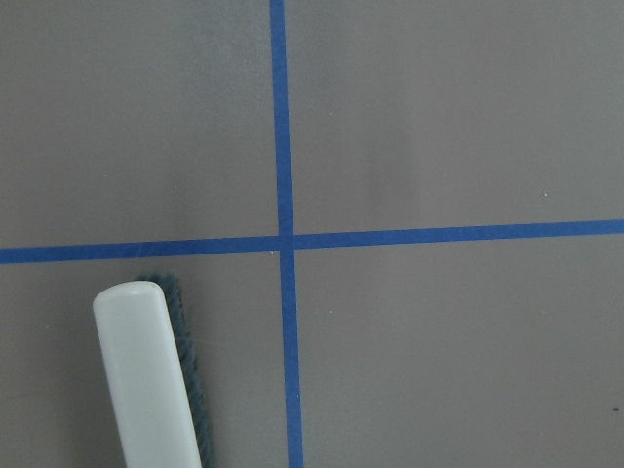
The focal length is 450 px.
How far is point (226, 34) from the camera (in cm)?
29.9
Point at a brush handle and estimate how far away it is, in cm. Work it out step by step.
Position in the image: (139, 351)
Opposite edges: (110, 386), (180, 371)
Apparent size = sqrt((180 - 110)**2 + (386 - 371)**2) = 72 px
Actual size ~ 3.7 cm
Depth = focal length * actual size / apparent size = 450 * 3.7 / 72 = 23.1 cm
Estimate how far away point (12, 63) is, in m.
0.286
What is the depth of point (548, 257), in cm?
31.5
